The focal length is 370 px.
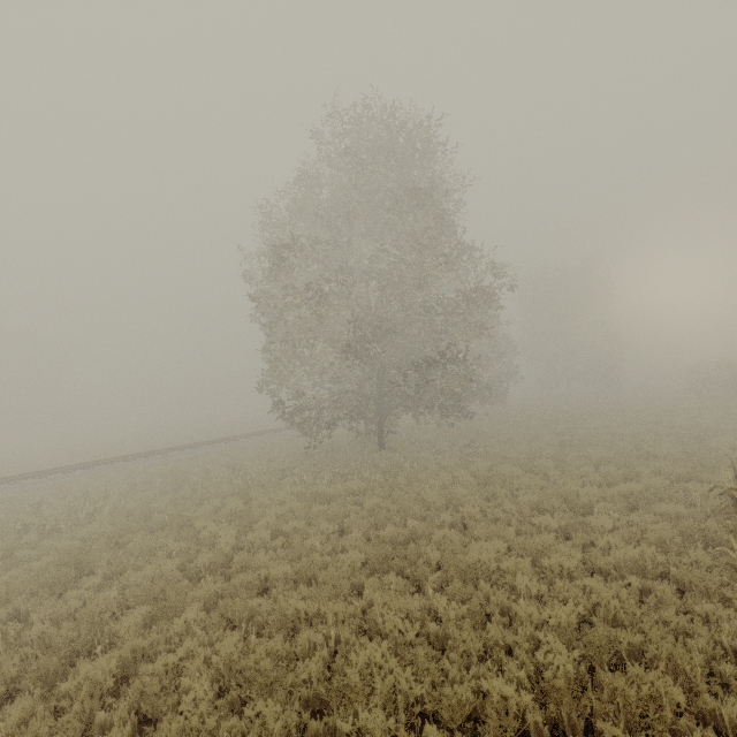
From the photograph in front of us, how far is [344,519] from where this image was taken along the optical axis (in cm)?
1077

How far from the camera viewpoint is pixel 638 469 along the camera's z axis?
1295 cm

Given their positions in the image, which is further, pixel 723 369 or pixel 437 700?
pixel 723 369

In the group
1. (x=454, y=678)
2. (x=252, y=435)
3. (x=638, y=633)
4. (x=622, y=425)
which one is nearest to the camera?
(x=454, y=678)

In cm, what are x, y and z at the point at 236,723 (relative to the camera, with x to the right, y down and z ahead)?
(-159, 429, 445)

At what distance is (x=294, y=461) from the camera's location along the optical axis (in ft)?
65.5

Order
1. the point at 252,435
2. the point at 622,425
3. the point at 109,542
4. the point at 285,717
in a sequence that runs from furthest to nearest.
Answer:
the point at 252,435, the point at 622,425, the point at 109,542, the point at 285,717

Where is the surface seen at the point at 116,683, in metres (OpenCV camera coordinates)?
(-3.88, 4.85, 5.68)

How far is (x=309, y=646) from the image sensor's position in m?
5.80

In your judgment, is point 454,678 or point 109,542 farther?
point 109,542

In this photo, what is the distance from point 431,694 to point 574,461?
12.0m

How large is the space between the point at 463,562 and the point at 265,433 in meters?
26.9

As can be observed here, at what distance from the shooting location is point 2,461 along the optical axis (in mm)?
29703

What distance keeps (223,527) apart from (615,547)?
33.7ft

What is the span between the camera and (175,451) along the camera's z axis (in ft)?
85.0

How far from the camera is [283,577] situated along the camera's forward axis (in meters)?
7.69

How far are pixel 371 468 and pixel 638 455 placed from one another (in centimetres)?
1092

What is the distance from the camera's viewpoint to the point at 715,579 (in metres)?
6.04

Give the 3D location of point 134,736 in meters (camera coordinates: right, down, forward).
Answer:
(-3.01, 4.72, 4.73)

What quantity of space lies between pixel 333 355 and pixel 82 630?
1303 cm

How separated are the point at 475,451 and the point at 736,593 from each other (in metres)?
12.5

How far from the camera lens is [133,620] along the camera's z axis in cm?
634
